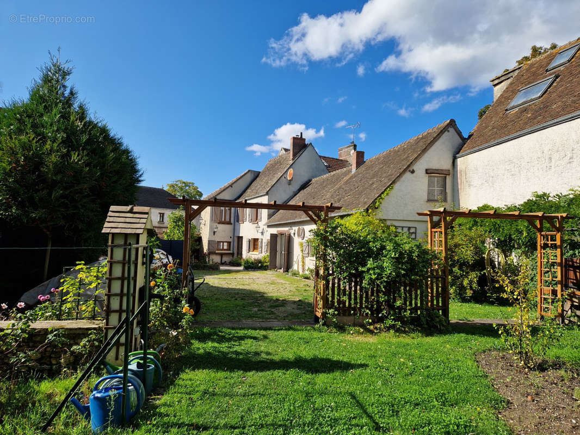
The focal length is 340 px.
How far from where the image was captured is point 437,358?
565 cm

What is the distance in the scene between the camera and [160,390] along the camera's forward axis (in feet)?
14.2

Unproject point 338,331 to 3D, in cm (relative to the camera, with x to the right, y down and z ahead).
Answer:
(105, 248, 737)

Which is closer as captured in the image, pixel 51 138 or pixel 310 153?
pixel 51 138

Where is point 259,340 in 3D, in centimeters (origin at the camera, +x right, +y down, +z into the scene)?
(-58, 236, 654)

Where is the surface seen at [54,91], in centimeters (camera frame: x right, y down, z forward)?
(-730, -392, 1055)

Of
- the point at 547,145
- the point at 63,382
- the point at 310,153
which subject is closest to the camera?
the point at 63,382

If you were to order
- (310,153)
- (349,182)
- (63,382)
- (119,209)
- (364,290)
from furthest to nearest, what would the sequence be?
(310,153) → (349,182) → (364,290) → (119,209) → (63,382)

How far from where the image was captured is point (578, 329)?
306 inches

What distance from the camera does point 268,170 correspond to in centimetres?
2739

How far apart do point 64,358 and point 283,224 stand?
53.0ft

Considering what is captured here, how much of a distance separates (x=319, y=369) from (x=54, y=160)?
8780 millimetres

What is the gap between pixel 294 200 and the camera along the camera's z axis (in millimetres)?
23125

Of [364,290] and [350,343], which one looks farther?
[364,290]

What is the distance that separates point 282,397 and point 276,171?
21847mm

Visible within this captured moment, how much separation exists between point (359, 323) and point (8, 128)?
10.9 m

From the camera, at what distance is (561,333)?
7145 mm

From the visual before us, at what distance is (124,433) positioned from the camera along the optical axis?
329 cm

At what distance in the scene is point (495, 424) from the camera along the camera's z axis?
3609mm

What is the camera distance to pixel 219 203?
8.04m

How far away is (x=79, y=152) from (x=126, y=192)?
1964 millimetres

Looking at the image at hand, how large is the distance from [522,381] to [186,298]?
5.74m

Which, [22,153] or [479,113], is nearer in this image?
[22,153]
